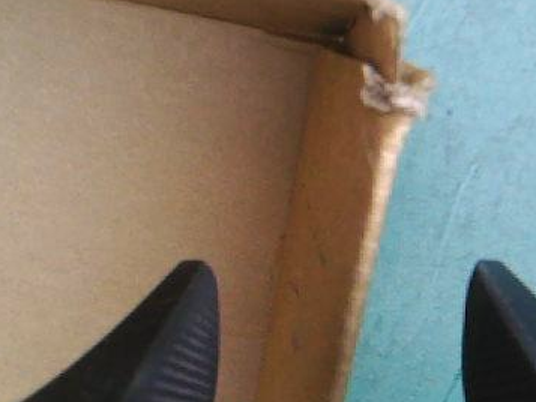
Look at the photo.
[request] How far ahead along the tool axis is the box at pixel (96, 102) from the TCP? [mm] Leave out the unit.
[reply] 105
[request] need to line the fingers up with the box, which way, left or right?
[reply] left
